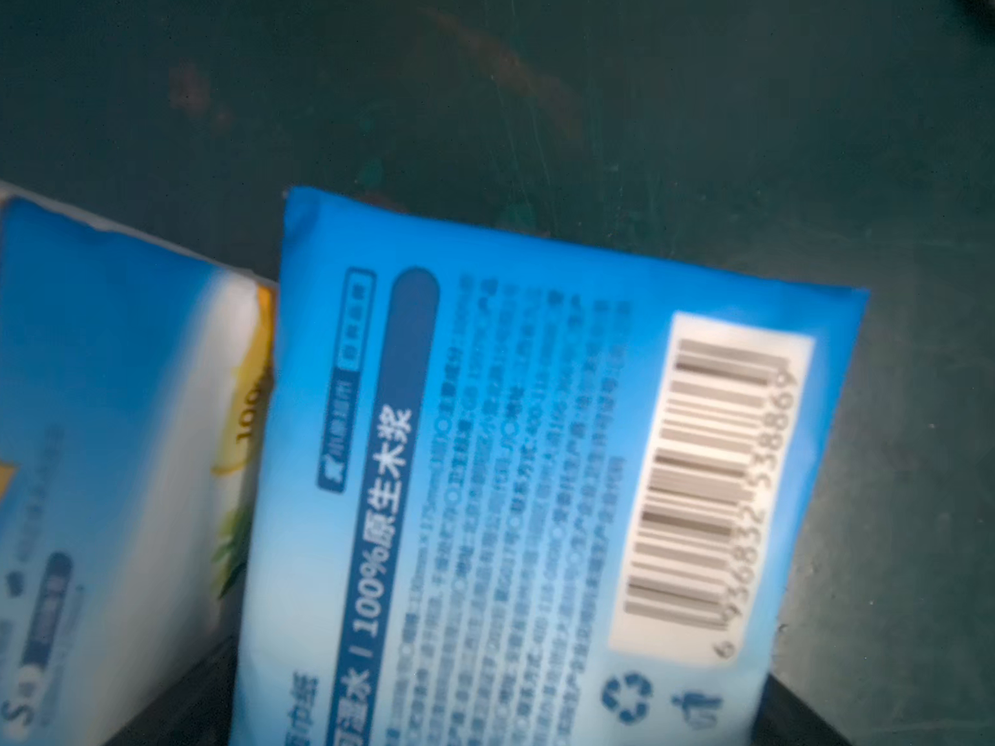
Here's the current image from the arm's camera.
Question: What tool-frame translation puts the tip on the blue barcode tissue pack?
Answer: 0.8 centimeters to the right, 5.2 centimeters up and 1.0 centimeters back, gripper frame.

